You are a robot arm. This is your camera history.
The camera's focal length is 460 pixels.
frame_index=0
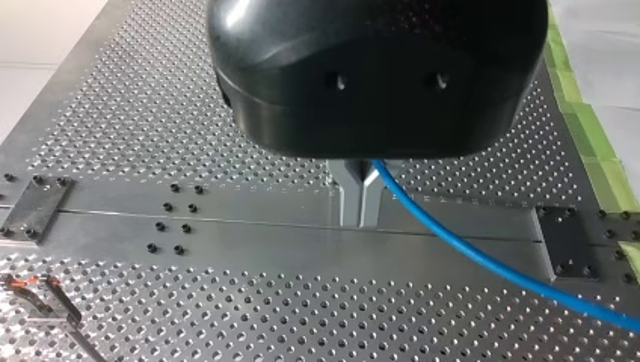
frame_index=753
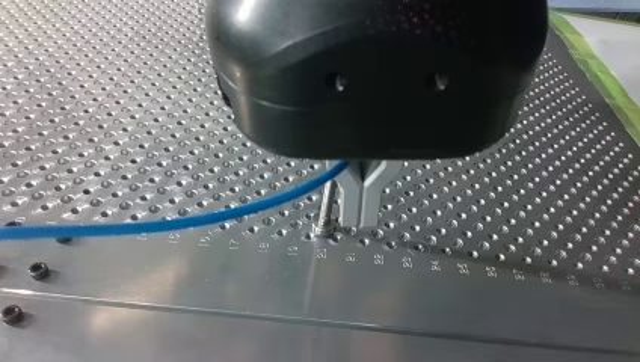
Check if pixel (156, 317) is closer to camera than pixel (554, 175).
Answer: yes
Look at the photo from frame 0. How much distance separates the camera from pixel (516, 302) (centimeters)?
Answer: 48.3 cm
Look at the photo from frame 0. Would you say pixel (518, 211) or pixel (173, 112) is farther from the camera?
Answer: pixel (173, 112)
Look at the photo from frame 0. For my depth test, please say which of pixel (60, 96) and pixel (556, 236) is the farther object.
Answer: pixel (60, 96)
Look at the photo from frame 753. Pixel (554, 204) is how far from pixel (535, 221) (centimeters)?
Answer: 3.7 cm
